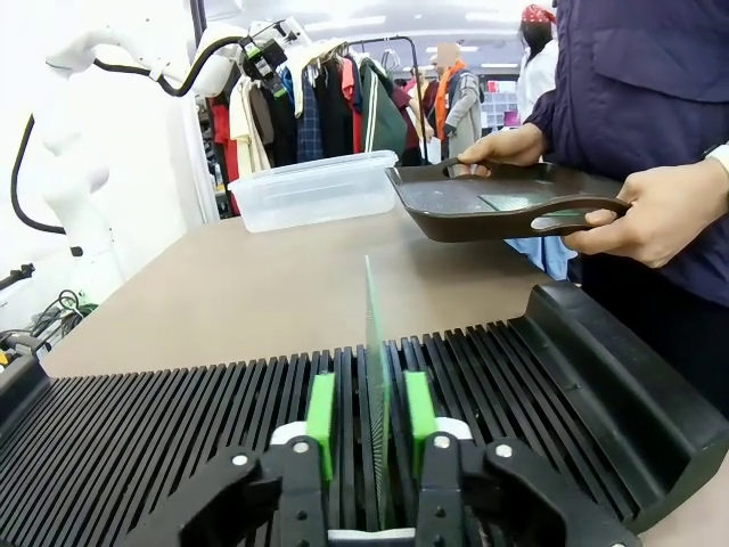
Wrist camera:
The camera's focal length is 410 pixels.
What's the camera depth reading for the spot at (467, 221)?
(a) 35.8 cm (b) 11.0 cm (c) 19.8 cm (d) 6.1 cm
(a)
Please tell me whether the spot at (234, 312) or the spot at (223, 474) is farther from the camera.
(a) the spot at (234, 312) (b) the spot at (223, 474)
(a)
How much farther away does the spot at (187, 111) sit than the spot at (485, 496)?
(a) 91.4 cm (b) 384.6 cm (c) 187.5 cm
(c)
What distance is the spot at (240, 357) from the camera at?
(a) 33.3 cm (b) 17.2 cm (c) 64.7 cm
(a)
